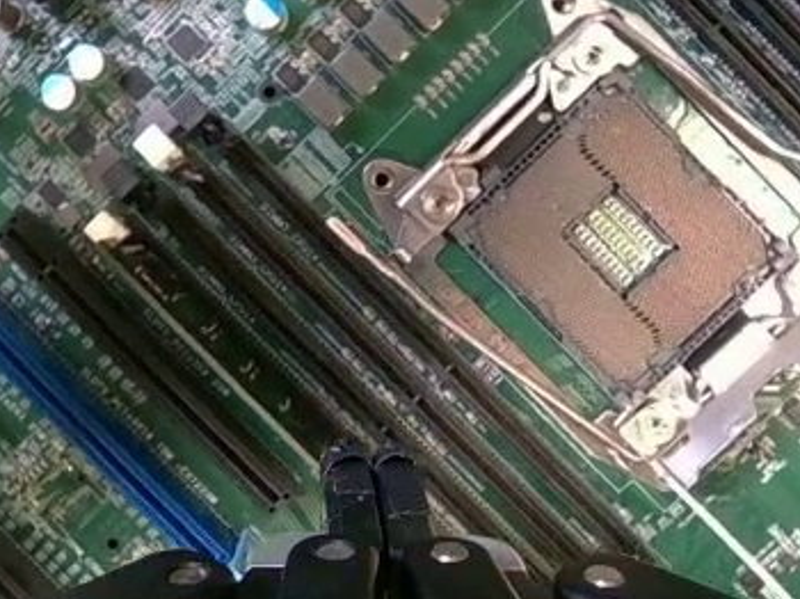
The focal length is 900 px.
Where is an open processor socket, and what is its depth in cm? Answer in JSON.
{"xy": [613, 232], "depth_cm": 20.2}
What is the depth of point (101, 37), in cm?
20.7
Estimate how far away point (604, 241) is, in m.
0.203
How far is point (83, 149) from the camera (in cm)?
20.8
